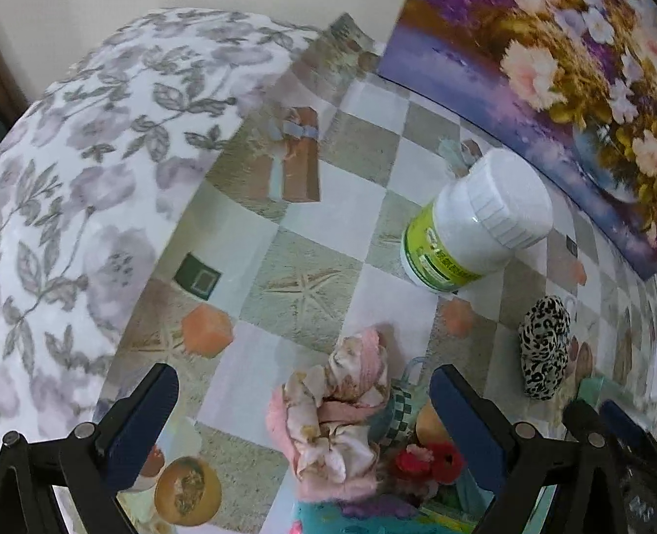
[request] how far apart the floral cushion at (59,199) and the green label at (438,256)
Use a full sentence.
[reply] The Euclidean distance from the floral cushion at (59,199) to the green label at (438,256) measures 29.0 cm.
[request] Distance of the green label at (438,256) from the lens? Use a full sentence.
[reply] The green label at (438,256) sits 16.6 cm from the camera.
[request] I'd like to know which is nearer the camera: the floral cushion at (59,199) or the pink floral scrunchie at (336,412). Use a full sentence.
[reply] Between the floral cushion at (59,199) and the pink floral scrunchie at (336,412), the lens is nearest to the pink floral scrunchie.
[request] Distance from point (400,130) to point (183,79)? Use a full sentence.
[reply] Measured in 3D, the distance from point (183,79) to point (400,130) is 22.1 cm.
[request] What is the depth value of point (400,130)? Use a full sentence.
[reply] Point (400,130) is at a depth of 25.8 cm.
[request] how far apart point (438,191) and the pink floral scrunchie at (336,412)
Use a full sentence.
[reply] distance from point (438,191) to the pink floral scrunchie at (336,412) is roughly 19.5 cm
